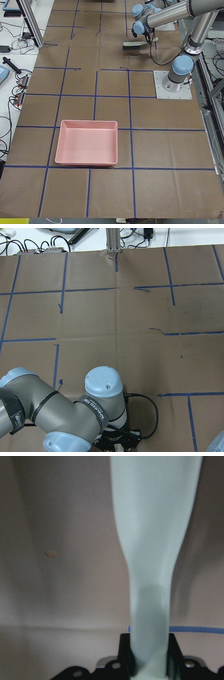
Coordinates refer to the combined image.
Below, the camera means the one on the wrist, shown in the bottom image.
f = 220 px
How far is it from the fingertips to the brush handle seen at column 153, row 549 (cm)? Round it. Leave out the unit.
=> 8
